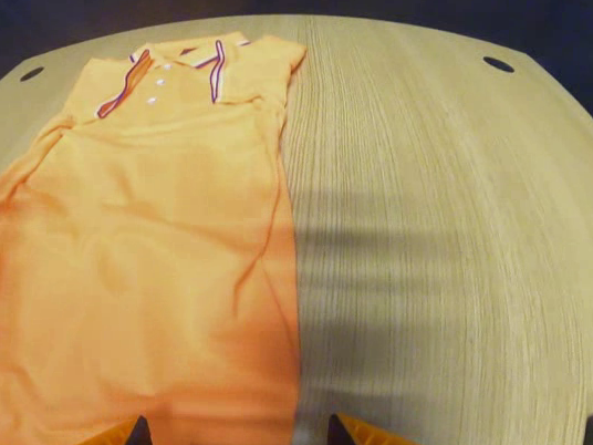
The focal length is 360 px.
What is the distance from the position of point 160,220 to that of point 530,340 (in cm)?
27.1

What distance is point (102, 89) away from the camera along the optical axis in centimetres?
36.4

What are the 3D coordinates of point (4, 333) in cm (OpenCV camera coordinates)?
(-19.7, 8.0, 17.1)

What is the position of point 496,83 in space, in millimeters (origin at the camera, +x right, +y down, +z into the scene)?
(291, -232, 414)

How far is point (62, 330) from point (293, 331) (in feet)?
0.478

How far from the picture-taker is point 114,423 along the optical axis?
0.145 meters

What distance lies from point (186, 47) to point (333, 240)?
16.42 inches

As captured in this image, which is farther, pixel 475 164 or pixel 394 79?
pixel 394 79

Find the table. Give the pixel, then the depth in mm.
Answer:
(469, 258), 233 mm

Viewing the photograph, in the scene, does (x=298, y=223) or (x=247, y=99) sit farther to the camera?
(x=247, y=99)

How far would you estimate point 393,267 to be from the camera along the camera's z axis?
0.229 m

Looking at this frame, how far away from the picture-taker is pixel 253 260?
218mm

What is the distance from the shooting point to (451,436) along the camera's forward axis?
15.8cm

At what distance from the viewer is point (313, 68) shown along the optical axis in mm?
406

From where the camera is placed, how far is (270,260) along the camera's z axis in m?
0.220

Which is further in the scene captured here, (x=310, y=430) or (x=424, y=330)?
(x=424, y=330)

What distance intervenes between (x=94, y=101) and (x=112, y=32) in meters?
0.416

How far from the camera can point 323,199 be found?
0.264 meters
